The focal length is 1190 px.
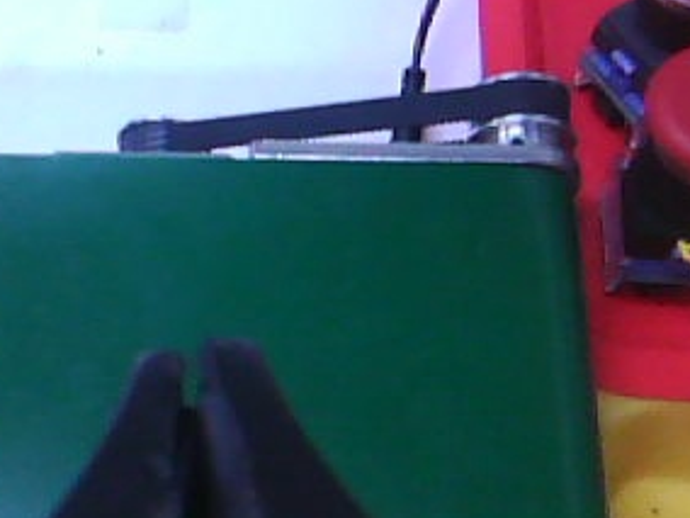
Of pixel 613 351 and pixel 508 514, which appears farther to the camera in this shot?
pixel 613 351

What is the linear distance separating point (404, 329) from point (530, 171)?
0.05 metres

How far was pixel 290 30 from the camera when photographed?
392 millimetres

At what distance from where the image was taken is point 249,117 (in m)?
0.32

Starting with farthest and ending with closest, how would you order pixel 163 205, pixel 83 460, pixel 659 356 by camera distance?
pixel 659 356 → pixel 163 205 → pixel 83 460

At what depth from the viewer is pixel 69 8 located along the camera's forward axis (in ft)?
1.29

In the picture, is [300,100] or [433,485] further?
[300,100]

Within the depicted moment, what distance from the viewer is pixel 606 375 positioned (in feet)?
1.02

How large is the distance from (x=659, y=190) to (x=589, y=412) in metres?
0.07

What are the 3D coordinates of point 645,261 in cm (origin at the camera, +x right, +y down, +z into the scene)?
(7.8, 0.0, 33.1)

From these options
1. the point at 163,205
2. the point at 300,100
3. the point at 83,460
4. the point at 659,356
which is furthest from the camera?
the point at 300,100

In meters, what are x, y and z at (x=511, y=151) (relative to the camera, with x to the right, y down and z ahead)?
(0.039, -0.026, 0.293)

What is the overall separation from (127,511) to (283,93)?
0.30 metres

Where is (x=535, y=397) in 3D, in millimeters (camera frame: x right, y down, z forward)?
(40, 29, 270)

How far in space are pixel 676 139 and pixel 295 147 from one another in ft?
0.29

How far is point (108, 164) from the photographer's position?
0.29 m

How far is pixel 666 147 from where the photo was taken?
0.29 meters

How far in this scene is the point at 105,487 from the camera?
0.285 ft

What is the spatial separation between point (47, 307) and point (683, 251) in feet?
0.53

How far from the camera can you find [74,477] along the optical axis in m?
0.26

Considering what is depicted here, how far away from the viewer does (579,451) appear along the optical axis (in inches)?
10.50

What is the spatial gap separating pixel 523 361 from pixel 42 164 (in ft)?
0.40
